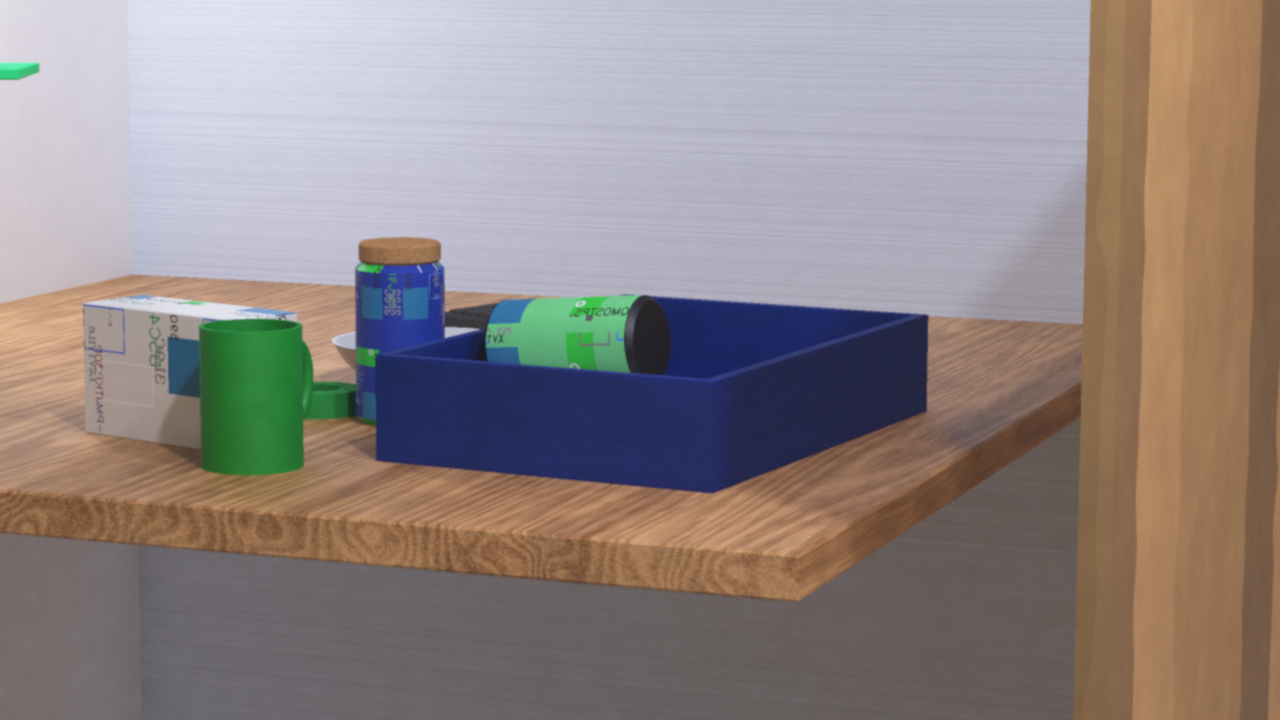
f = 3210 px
Input: Looking at this photo, what's the depth of the jar seen at column 394, row 305?
Output: around 2.36 m
Input: Estimate the true distance between the jar seen at column 394, row 305 and the can seen at column 581, row 333.
Output: around 0.17 m
Input: Seen from the camera, which is farther off, the spot at pixel column 330, row 667 or the can seen at column 581, row 333?
Output: the spot at pixel column 330, row 667
Input: I'd like the distance from the camera to the mug seen at column 253, row 396.
Output: around 2.17 m
